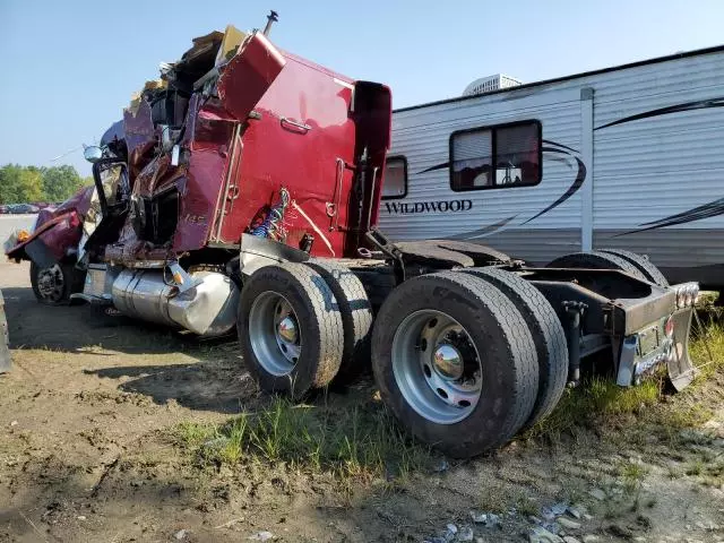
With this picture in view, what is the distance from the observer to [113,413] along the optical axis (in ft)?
14.1

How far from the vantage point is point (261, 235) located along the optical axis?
20.8 ft

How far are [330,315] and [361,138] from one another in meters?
3.50

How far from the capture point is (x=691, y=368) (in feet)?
13.7

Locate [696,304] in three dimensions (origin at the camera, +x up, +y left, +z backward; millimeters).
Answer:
(-239, -2391, -4289)

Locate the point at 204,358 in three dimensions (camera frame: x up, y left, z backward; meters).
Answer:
(-0.87, 1.59, -6.05)

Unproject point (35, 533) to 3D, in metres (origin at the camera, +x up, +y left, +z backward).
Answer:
(-1.17, 1.46, -2.69)

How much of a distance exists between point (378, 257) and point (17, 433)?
2887 mm

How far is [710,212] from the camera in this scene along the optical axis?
6250mm

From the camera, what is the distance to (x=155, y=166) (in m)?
6.62

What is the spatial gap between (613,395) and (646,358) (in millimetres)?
623

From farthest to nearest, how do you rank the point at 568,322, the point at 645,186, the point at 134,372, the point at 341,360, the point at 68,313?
the point at 68,313
the point at 645,186
the point at 134,372
the point at 341,360
the point at 568,322

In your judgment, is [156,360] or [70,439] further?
[156,360]

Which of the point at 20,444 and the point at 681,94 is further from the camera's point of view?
the point at 681,94

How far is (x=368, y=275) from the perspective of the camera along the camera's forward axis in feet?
15.9

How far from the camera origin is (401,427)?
3.65 m

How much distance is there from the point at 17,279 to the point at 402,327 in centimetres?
1310

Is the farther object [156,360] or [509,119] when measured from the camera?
[509,119]

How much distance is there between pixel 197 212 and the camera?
6.14 meters

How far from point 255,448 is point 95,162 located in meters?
5.35

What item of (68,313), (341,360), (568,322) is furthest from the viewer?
(68,313)

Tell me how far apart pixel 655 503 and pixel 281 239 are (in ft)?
15.2

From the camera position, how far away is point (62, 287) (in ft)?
29.5
